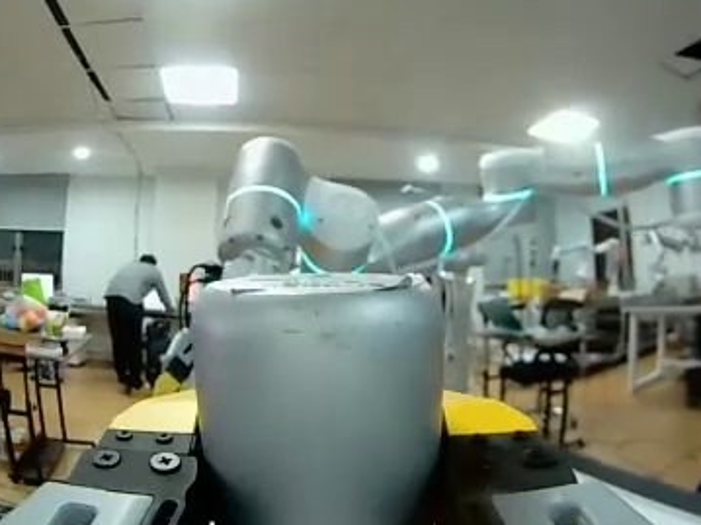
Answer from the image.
The camera sees pixel (86, 258) at a depth of 13.8 ft.
Of pixel (120, 250) and pixel (518, 352), nearest the camera position is pixel (518, 352).
Of pixel (616, 123) and pixel (53, 104), the camera is farther from pixel (616, 123).
